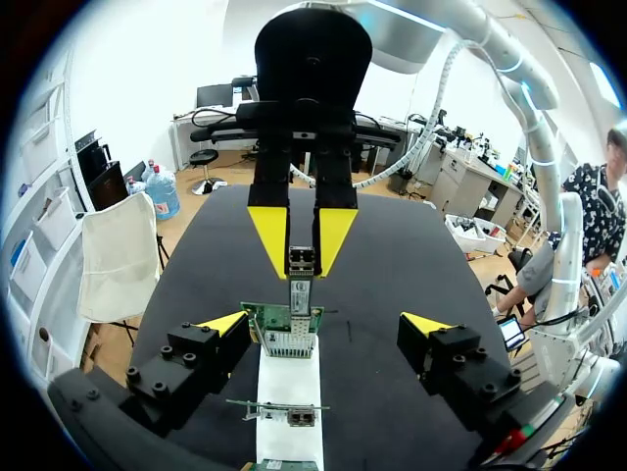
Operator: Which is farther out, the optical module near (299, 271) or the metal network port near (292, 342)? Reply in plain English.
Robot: I'd go with the metal network port.
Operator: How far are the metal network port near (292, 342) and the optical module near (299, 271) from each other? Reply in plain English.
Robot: About 11.7 cm.
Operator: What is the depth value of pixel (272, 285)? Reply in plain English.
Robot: About 33.3 cm from the camera.
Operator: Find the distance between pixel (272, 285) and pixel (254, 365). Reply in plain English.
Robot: That's roughly 13.9 cm.
